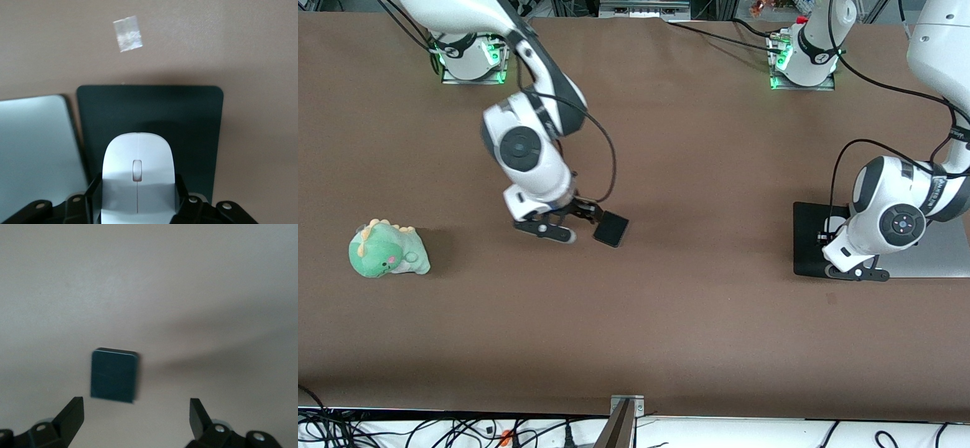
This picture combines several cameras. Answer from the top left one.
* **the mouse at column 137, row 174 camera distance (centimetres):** 13.8
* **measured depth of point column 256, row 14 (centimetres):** 15.9
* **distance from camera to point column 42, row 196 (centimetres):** 24.0
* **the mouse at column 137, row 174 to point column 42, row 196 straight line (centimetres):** 18.2
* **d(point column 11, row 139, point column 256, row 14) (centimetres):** 29.5
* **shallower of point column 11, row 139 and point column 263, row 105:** point column 263, row 105
